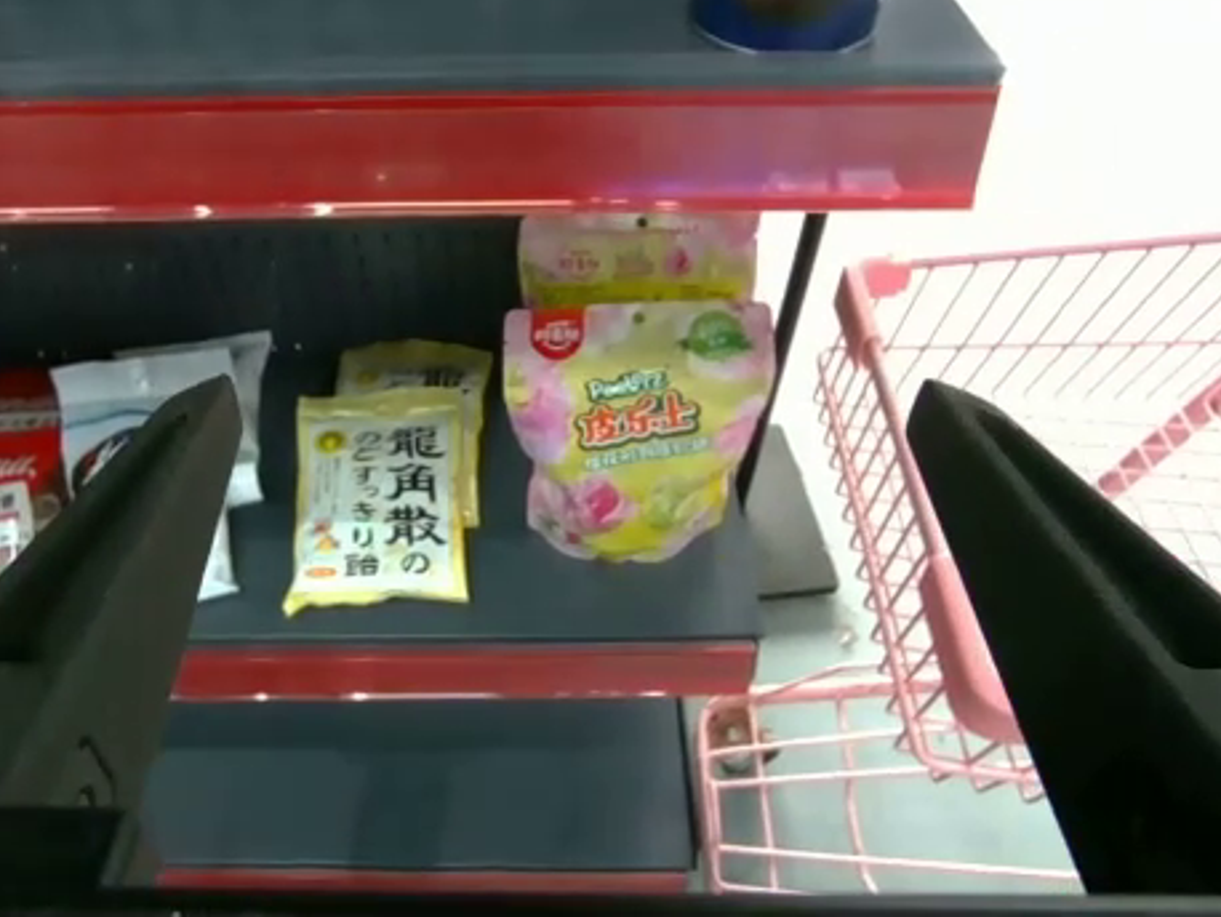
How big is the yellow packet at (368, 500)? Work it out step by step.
Real span ≈ 12.2 cm
Endpoints: (296, 503), (456, 497)
Apparent span = √((456 - 296)² + (503 - 497)²) = 160 px
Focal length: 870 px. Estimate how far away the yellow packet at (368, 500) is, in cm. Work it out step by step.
Depth = focal length · real span / apparent span = 870 · 12.2 / 160 = 66.3 cm
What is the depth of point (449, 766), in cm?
92.8
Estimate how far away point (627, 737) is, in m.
0.961
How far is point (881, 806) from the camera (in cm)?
101.1
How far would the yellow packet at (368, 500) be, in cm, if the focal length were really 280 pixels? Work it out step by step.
Depth = focal length · real span / apparent span = 280 · 12.2 / 160 = 21.4 cm
